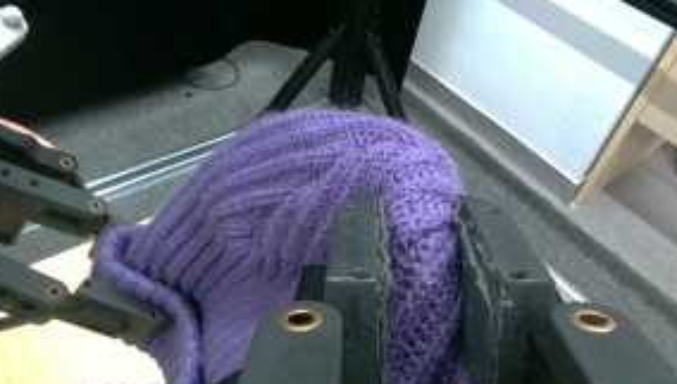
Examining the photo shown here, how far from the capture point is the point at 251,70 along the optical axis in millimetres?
1770

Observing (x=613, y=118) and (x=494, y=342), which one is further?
(x=613, y=118)

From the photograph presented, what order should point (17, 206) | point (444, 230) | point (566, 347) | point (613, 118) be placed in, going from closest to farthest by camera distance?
point (566, 347) < point (444, 230) < point (17, 206) < point (613, 118)

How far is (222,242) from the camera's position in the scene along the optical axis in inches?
6.99

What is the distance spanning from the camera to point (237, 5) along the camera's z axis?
1583 millimetres

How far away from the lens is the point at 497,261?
0.262 feet

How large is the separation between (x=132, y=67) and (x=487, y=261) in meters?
1.585

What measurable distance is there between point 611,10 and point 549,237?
588mm

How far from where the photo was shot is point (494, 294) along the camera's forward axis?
3.04 inches

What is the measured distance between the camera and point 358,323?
0.077 meters

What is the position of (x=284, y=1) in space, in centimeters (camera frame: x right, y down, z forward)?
(-16.6, -60.4, 166.9)

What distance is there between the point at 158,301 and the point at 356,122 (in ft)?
0.369

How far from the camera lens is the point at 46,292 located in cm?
19.3

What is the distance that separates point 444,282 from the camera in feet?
0.305

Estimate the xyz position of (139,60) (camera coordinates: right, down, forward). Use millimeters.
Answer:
(-556, -368, 1504)

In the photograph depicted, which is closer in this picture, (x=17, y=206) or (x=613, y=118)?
(x=17, y=206)

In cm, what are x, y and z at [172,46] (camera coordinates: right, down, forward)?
(-47.5, -42.0, 154.1)

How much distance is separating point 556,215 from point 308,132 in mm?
1431

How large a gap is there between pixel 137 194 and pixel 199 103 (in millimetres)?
404

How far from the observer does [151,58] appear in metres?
1.525

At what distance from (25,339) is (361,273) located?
449 millimetres

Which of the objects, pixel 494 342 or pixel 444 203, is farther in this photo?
pixel 444 203

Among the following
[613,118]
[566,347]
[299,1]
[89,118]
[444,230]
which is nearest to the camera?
[566,347]
